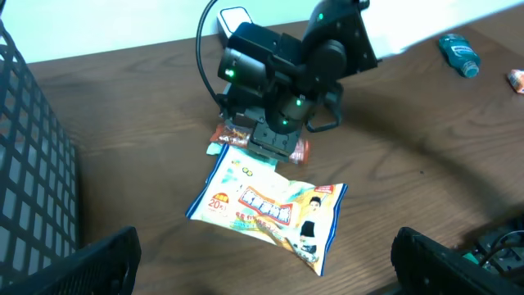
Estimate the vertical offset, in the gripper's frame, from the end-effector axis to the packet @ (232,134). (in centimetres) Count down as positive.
11.9
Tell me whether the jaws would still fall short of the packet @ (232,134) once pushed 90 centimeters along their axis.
No
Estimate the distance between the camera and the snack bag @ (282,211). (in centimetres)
39.7
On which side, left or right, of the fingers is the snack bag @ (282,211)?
right
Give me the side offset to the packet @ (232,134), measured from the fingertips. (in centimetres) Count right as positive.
-5.8
